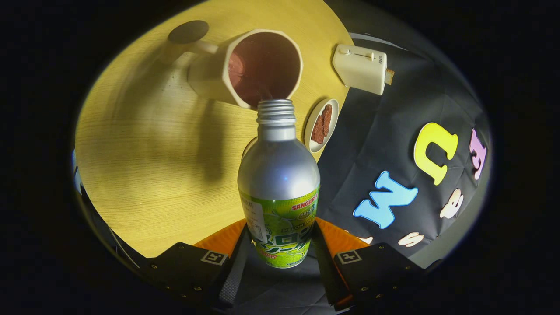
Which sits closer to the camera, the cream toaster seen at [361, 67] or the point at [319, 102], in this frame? The cream toaster seen at [361, 67]
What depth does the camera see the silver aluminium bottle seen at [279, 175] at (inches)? 3.3 inches
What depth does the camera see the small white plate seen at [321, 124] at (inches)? 17.4 inches
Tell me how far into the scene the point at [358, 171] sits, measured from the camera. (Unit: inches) 25.9 inches
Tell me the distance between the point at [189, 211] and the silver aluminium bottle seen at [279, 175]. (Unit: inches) 11.2 inches
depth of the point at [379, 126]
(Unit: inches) 22.3 inches
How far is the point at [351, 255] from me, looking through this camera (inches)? 2.6 inches
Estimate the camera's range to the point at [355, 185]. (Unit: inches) 26.5 inches
